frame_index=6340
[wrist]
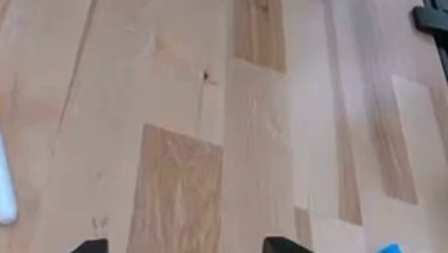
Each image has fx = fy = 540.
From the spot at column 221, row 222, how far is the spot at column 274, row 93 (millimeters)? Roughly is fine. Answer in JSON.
{"estimate_mm": 107}
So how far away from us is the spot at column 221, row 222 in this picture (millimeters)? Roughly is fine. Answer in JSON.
{"estimate_mm": 272}
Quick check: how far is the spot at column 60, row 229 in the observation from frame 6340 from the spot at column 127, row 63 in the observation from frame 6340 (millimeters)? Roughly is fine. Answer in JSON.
{"estimate_mm": 114}
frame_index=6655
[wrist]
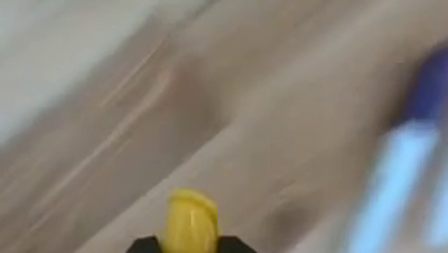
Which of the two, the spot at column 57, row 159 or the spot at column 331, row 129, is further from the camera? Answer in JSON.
{"estimate": "spot at column 331, row 129"}
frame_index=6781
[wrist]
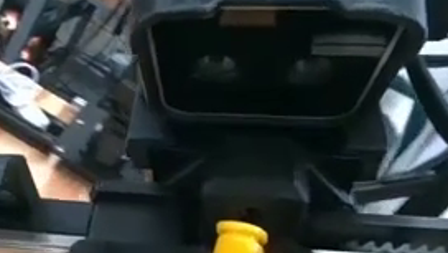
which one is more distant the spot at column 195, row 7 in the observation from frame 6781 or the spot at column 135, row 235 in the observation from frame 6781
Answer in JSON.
{"estimate": "spot at column 135, row 235 in the observation from frame 6781"}
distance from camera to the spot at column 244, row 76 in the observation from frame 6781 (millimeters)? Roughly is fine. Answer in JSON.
{"estimate_mm": 104}
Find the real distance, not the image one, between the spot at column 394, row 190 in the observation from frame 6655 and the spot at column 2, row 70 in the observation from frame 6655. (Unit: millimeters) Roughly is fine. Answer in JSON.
{"estimate_mm": 126}
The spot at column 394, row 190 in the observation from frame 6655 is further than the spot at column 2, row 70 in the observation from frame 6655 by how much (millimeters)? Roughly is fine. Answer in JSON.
{"estimate_mm": 45}
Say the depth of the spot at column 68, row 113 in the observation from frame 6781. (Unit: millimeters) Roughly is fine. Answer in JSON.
{"estimate_mm": 756}
